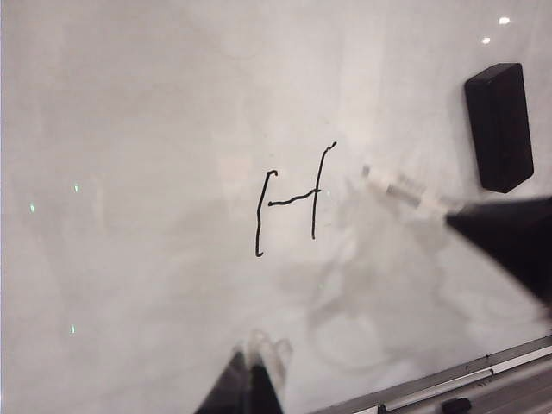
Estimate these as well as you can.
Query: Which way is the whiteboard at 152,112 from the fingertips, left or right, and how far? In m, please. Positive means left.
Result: 0.084
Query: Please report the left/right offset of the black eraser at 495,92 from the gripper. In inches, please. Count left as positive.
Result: -8.0
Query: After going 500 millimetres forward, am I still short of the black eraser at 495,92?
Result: No.
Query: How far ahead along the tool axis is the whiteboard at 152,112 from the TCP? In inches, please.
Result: 8.1
